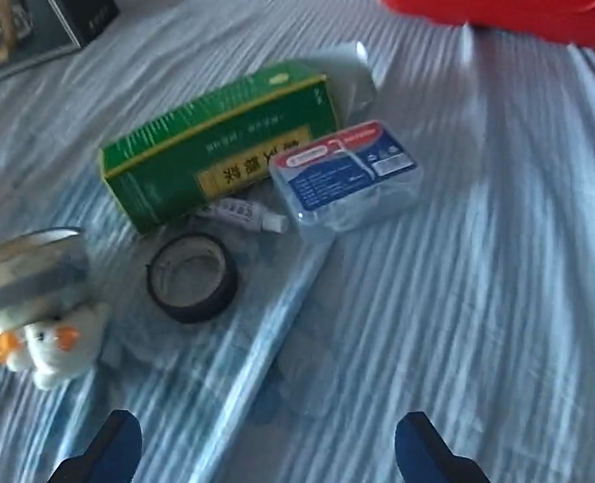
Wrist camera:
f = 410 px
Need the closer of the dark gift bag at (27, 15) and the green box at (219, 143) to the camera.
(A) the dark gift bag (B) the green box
B
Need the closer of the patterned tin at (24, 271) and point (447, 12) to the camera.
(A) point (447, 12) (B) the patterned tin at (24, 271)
B
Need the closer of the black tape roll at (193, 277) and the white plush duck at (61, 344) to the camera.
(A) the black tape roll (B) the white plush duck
B
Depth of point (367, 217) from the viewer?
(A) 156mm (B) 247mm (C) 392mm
B
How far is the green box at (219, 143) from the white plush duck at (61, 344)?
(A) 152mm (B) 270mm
A
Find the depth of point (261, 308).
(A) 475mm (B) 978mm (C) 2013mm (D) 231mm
D
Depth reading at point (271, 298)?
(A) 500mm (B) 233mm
B
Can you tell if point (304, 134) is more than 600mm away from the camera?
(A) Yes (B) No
B
